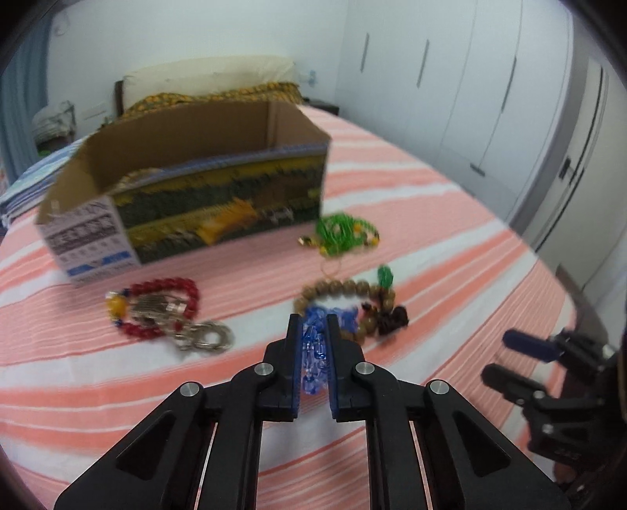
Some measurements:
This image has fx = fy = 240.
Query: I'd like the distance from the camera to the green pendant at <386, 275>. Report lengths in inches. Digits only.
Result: 7.9
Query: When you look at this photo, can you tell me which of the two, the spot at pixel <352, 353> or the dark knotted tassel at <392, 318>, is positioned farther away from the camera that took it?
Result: dark knotted tassel at <392, 318>
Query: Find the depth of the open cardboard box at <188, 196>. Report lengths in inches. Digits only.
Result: 6.4
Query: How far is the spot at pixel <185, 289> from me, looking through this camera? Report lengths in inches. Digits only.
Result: 6.7
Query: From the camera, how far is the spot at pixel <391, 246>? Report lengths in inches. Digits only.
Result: 9.4
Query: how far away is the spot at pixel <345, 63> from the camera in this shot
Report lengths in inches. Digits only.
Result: 82.0
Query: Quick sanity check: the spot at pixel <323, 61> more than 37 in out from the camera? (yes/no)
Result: Yes
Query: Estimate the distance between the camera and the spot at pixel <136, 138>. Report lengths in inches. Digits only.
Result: 9.4
